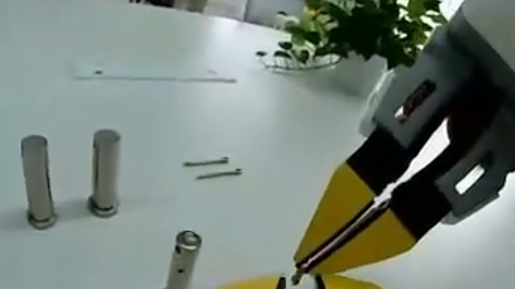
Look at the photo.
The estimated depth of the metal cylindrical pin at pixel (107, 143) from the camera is 0.182 m.
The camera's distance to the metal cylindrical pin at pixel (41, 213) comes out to 0.162 m.
